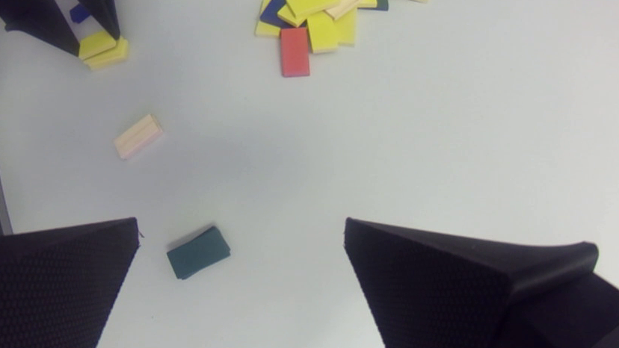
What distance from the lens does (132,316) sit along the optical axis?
0.222 meters

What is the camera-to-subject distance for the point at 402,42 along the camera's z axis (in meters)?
0.269

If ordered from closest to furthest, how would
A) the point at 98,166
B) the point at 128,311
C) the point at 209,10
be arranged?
the point at 128,311 → the point at 98,166 → the point at 209,10

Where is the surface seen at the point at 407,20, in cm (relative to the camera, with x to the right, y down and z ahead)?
(9.3, -13.2, 27.5)

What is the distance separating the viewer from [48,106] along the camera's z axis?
0.879 feet

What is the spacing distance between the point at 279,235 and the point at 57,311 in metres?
0.182

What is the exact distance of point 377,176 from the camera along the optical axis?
244mm

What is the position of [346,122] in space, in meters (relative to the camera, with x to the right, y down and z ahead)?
(0.028, -0.038, 0.254)

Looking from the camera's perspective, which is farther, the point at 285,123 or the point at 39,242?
the point at 285,123

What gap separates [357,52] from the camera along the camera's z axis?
0.268 m

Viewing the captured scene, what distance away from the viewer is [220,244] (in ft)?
0.738

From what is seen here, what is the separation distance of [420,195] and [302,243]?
9.1 centimetres

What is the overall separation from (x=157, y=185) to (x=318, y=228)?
127mm

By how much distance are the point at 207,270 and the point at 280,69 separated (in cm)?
16.6

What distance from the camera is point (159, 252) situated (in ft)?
0.768

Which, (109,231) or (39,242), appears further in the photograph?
(109,231)

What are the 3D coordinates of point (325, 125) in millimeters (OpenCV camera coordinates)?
(12, -36, 254)

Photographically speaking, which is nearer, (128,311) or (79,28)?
(128,311)

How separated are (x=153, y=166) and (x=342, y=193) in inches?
5.78

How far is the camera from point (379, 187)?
24.2 centimetres

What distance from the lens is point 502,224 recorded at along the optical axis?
0.232 m

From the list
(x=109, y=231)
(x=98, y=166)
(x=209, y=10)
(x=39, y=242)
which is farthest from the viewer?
(x=209, y=10)

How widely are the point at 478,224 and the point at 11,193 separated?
42.1 centimetres
